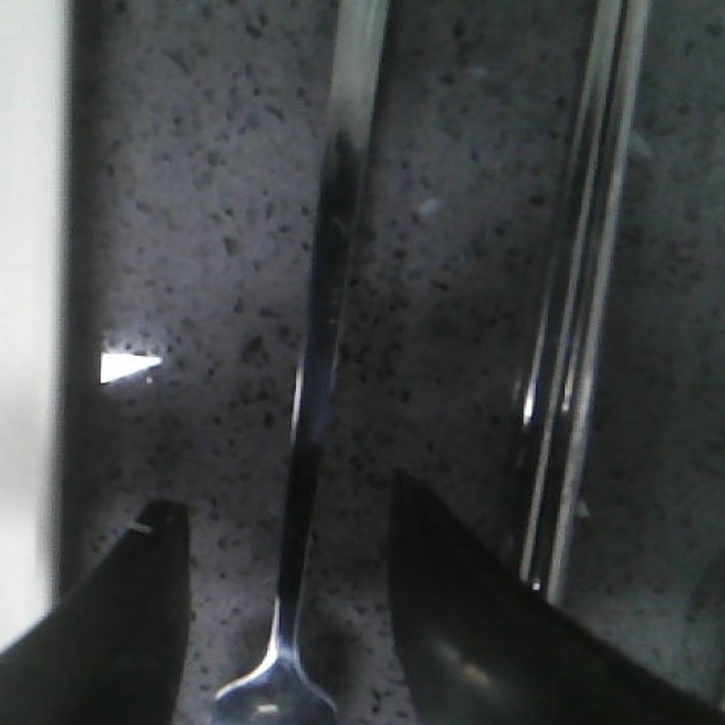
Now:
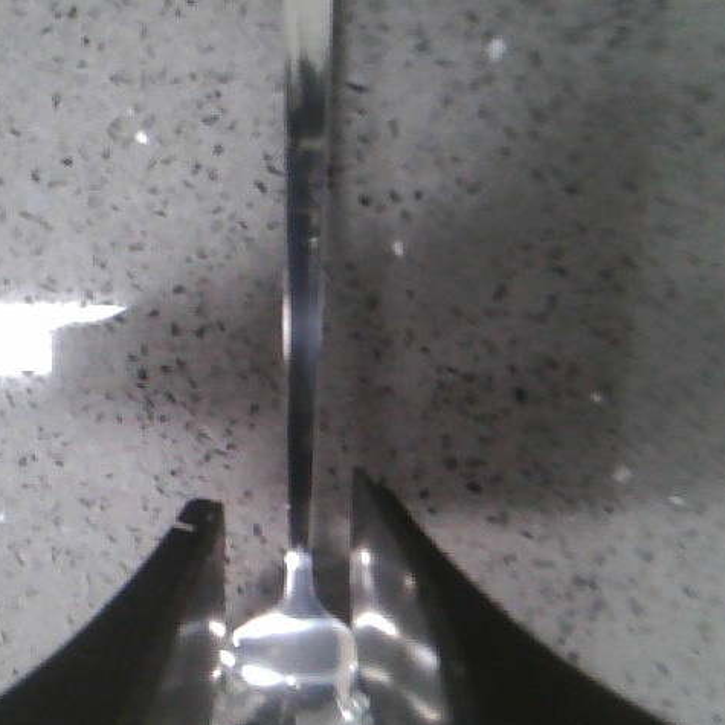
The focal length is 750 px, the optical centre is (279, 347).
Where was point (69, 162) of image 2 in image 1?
[688, 108]
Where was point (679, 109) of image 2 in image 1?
out of view
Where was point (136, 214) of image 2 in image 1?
out of view
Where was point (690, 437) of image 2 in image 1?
out of view
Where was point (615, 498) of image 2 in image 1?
out of view
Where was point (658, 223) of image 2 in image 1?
out of view
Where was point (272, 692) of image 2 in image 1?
out of view
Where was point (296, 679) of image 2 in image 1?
out of view
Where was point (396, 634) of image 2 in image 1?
on the gripper
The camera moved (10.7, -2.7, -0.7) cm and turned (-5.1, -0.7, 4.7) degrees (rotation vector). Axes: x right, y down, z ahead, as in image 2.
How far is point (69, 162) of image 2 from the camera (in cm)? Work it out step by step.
Same point in image 1: (688, 108)
Lens distortion: small
Without the rotation = (688, 108) rotated by (5.1, 0.7, -4.7) degrees = (690, -5)
Disparity in x = 690 - 69 = 621 px
Pixels from centre = 690 - 279 = 411 px
Depth = (focal length × move right - pixels from centre × move ahead) / disparity = (750 × 10.7 - 411 × (-0.7)) / 621 = (8025 - (-287.7)) / 621 = 8312.7 / 621 = 13.4 cm
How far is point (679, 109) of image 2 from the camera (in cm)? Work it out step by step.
Same point in image 1: out of view, so can't triangulate
Estimated depth ≈ 13.3 cm
